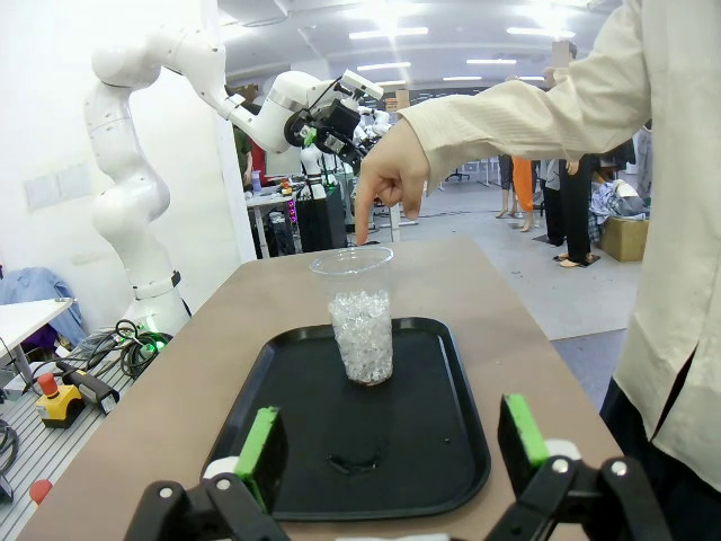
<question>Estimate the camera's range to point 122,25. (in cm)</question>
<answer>Maybe 156 cm.</answer>
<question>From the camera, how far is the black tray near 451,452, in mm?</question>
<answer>The black tray near 451,452 sits about 332 mm away.</answer>
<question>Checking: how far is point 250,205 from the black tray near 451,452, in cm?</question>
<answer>Straight line: 281 cm.</answer>
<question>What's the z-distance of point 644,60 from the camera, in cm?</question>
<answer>32 cm, roughly.</answer>
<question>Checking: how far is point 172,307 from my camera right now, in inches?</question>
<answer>Depth: 35 in.</answer>
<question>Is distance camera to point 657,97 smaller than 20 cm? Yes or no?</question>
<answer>No.</answer>
